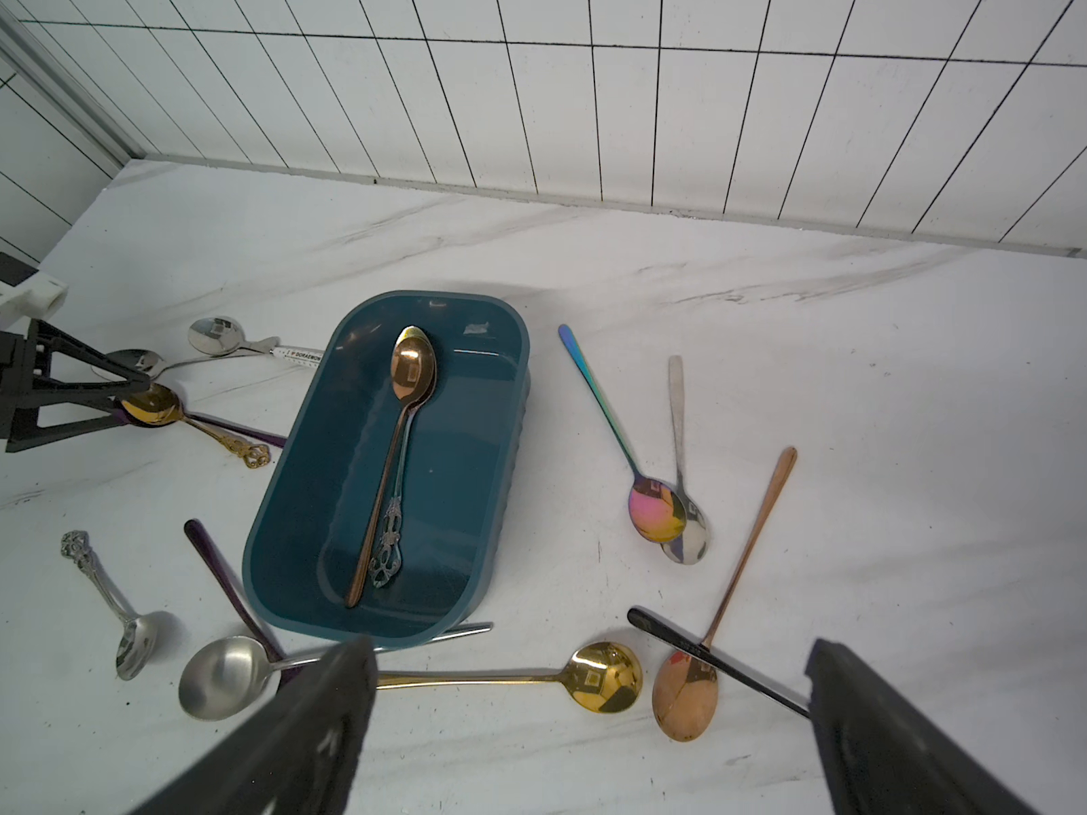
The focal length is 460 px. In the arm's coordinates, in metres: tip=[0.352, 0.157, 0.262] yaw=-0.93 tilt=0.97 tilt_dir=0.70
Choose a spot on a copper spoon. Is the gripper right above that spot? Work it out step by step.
Copper spoon: pixel (686, 677)
Spot straight below the gripper: (617, 673)
Offset right in the picture ≈ 0.044 m
Offset up in the picture ≈ -0.001 m
Picture right, in the arm's axes = (cos(yaw), sin(yaw)) = (cos(-0.93), sin(-0.93)) = (0.598, -0.802)
Picture up, in the arm's axes = (-sin(yaw), cos(yaw)) = (0.802, 0.598)
Move = offset right × picture right + offset up × picture up = 0.044 × (0.598, -0.802) + (-0.001) × (0.802, 0.598) = (0.026, -0.036) m
Goal = tip + move = (0.352, 0.157) + (0.026, -0.036) = (0.378, 0.121) m
Length of the move = √(0.026² + (-0.036)²) = 0.044 m
Lined up (within 0.02 m)? 0.044 ≥ 0.02, so no
